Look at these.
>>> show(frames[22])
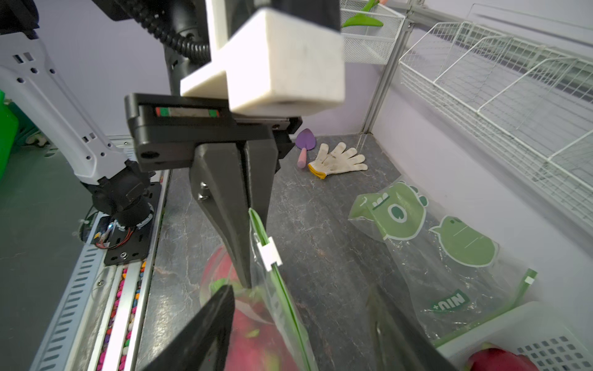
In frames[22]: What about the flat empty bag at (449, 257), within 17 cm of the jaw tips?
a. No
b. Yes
a. No
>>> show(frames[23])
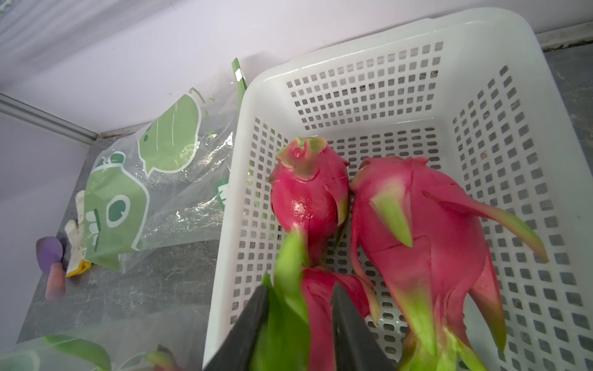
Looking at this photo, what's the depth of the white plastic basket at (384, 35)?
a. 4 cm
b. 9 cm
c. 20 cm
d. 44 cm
c. 20 cm
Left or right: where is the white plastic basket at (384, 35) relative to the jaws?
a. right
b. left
a. right
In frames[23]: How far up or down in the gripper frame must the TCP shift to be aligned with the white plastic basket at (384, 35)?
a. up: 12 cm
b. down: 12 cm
a. up: 12 cm
